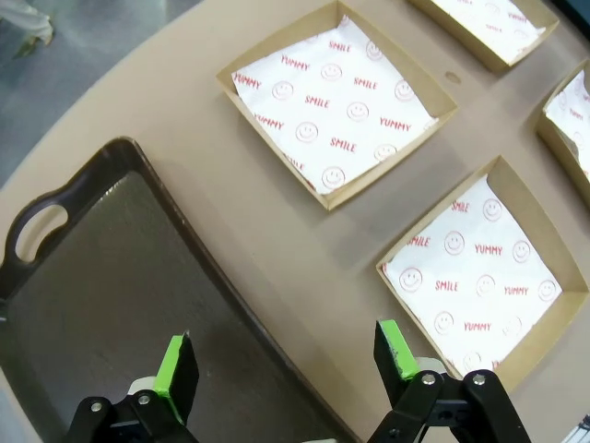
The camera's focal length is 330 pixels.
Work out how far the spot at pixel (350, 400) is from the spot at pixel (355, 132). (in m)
0.209
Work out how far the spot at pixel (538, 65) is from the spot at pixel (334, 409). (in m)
0.391
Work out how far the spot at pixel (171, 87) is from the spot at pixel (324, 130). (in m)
0.150
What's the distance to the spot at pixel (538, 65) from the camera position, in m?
0.255
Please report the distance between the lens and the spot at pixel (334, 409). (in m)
0.231
